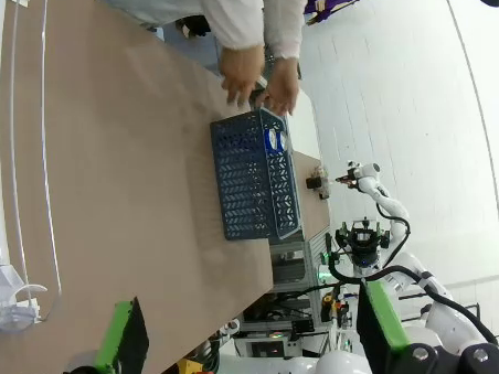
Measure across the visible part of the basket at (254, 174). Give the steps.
Actual span ≈ 27.2 cm
Edges: (246, 113), (264, 237)
Apparent span = √((264 - 246)² + (237 - 113)²) = 125 px
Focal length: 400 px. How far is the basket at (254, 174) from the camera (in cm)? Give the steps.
Depth = focal length × actual span / apparent span = 400 × 27.2 / 125 = 87.0 cm
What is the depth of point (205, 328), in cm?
74.5
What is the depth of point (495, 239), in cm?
389.8
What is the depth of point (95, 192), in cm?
51.0
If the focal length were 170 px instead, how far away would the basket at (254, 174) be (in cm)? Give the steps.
Depth = focal length × actual span / apparent span = 170 × 27.2 / 125 = 37.0 cm
